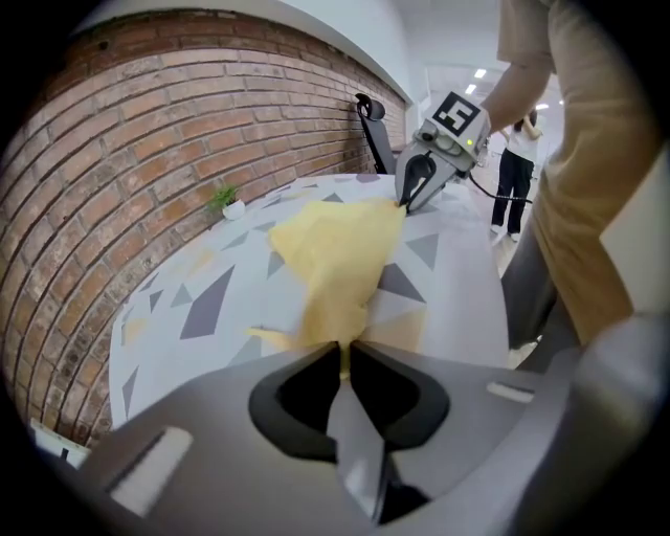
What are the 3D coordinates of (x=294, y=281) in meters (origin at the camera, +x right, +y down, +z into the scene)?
(-0.050, 0.018, 0.175)

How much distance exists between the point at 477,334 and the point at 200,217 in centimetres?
58.0

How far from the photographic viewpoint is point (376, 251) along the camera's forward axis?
0.597 feet

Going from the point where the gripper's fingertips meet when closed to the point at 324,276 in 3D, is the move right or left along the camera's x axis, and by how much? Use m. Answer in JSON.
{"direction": "left", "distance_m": 0.022}

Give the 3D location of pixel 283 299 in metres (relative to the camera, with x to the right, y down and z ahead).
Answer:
(-0.057, 0.036, 0.157)

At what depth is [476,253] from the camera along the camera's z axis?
160mm

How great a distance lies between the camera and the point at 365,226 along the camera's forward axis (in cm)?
22.0

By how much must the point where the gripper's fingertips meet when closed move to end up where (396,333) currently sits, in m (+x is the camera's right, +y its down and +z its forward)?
(0.038, 0.000, 0.005)

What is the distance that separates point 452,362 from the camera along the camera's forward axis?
0.10 metres

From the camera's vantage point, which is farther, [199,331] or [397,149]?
[397,149]

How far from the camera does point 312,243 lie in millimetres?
210

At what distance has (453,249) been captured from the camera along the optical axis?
17.1 cm

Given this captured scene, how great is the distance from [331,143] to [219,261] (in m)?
0.79

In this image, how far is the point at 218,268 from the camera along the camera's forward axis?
0.726 ft

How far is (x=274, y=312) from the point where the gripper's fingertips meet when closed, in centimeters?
8.0

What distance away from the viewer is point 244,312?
151 millimetres

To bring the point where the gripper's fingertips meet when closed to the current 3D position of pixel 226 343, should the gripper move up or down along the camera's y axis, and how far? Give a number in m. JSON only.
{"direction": "down", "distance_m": 0.023}

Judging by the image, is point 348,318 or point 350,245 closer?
point 348,318

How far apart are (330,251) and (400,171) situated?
0.19 m

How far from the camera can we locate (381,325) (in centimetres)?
12.2

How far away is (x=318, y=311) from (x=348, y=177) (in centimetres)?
47.0

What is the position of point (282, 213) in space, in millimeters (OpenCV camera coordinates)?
(-130, -123, 343)

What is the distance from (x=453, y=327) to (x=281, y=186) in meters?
0.64

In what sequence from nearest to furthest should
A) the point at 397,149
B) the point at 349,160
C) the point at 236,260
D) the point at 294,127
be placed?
the point at 236,260, the point at 294,127, the point at 349,160, the point at 397,149

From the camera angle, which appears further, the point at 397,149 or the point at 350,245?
the point at 397,149

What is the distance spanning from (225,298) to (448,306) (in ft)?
0.80

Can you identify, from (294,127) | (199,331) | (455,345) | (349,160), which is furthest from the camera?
(349,160)
